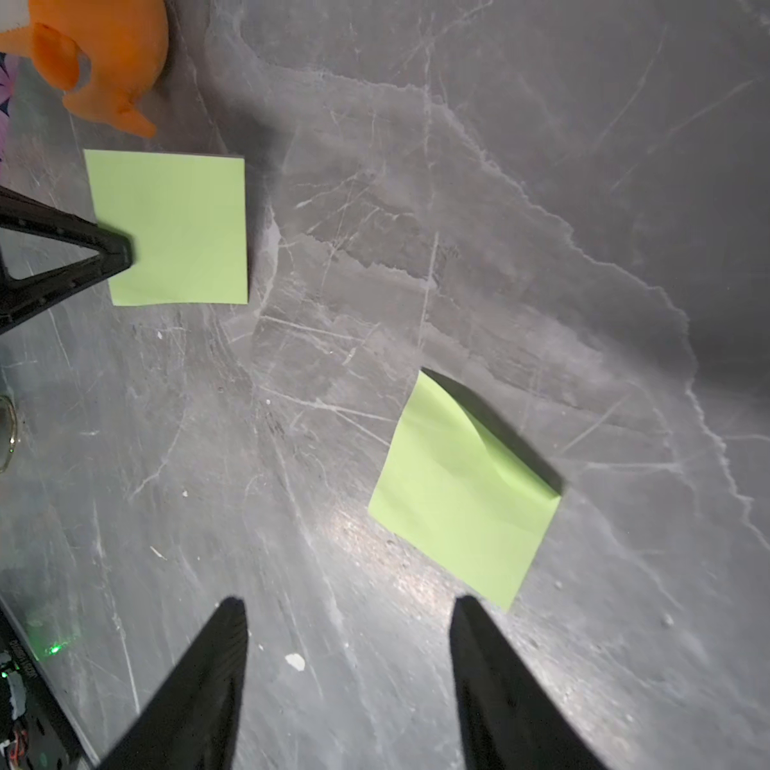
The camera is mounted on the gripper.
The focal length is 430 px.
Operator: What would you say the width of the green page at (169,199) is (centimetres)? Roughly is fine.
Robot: 7
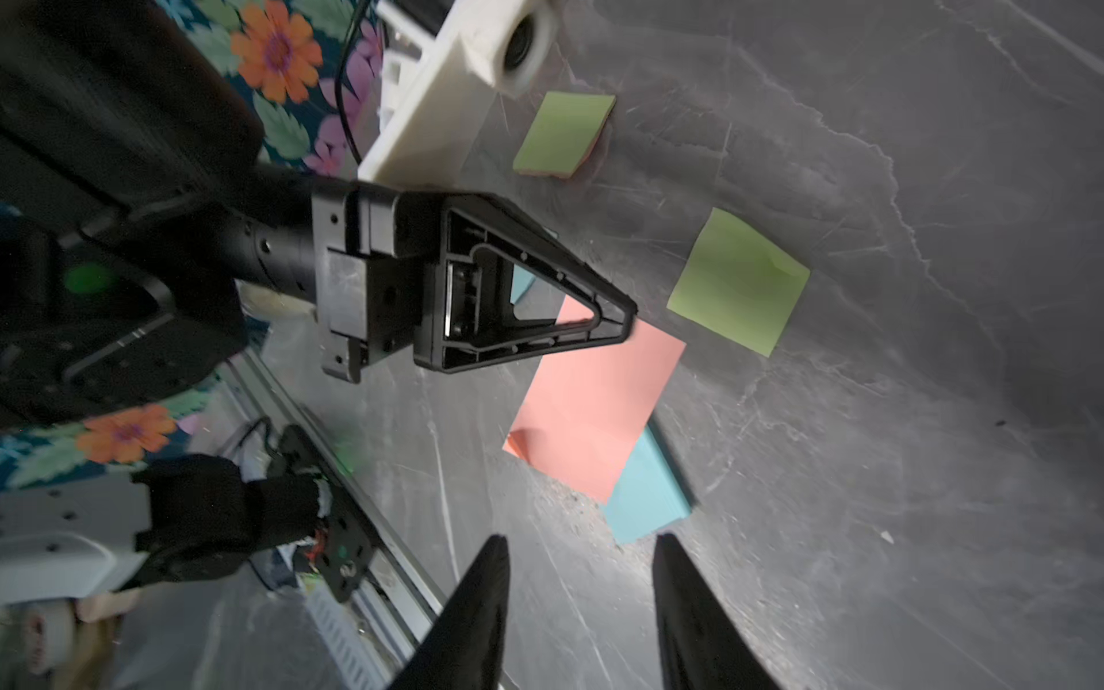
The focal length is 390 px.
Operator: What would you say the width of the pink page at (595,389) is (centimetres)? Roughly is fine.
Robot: 5
